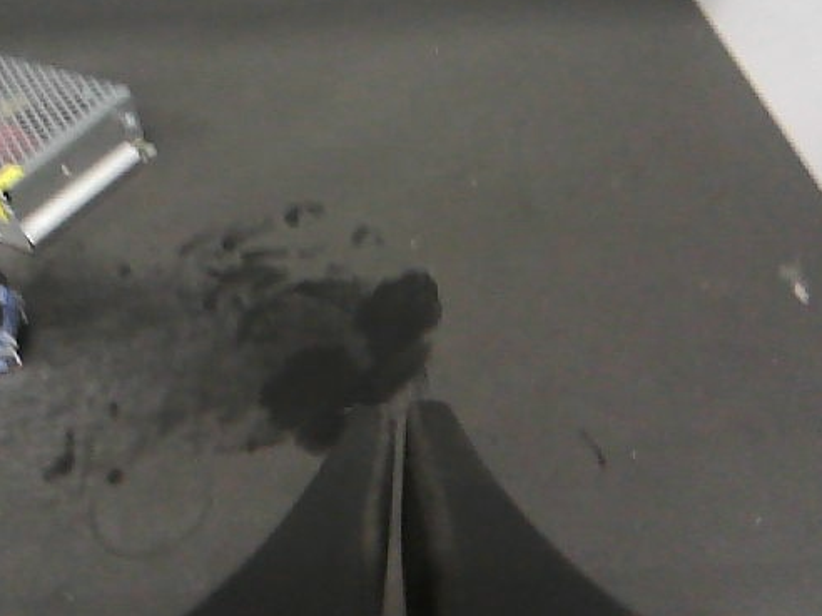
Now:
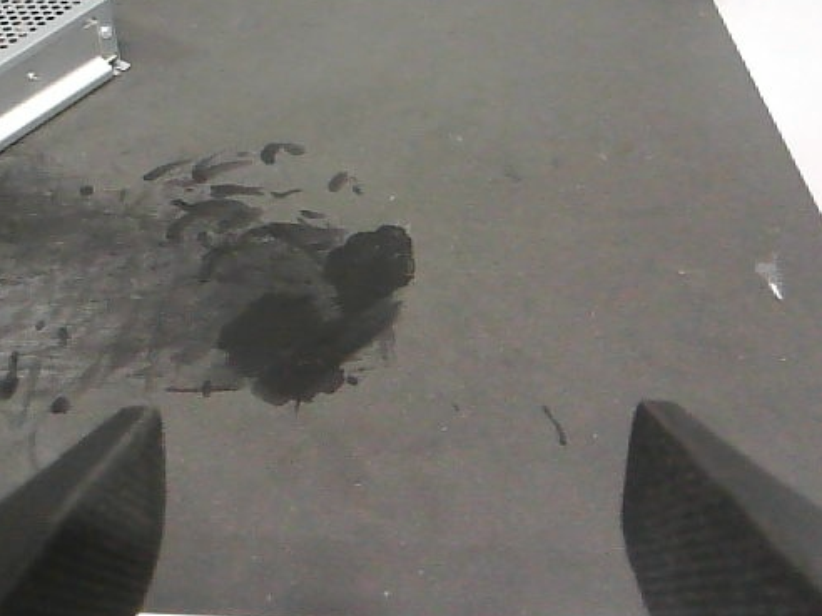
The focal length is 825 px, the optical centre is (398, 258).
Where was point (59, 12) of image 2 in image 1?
[86, 109]
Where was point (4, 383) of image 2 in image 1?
[61, 459]
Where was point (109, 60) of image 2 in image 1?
[136, 148]
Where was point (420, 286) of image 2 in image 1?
[448, 326]
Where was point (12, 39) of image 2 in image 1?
[45, 139]
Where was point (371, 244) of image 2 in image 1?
[398, 291]
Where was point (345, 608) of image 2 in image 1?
out of view
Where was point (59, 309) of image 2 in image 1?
[107, 385]
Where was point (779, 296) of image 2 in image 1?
[805, 298]
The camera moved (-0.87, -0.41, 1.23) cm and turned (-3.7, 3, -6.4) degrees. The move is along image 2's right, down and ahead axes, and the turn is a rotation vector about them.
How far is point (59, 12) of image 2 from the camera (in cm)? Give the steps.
Match in image 1: (86, 109)
Lens distortion: small
With the camera's turn undone = (86, 109) rotated by (3.7, -3, 6.4) degrees = (53, 12)
Disparity in x = 53 - 59 = -6 px, too small to triangulate
Depth by eye ≈ 41.9 cm
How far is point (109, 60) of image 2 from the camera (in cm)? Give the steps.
Match in image 1: (136, 148)
Lens distortion: small
With the camera's turn undone = (136, 148) rotated by (3.7, -3, 6.4) degrees = (102, 59)
Disparity in x = 102 - 109 = -7 px, too small to triangulate
Depth by eye ≈ 44.8 cm
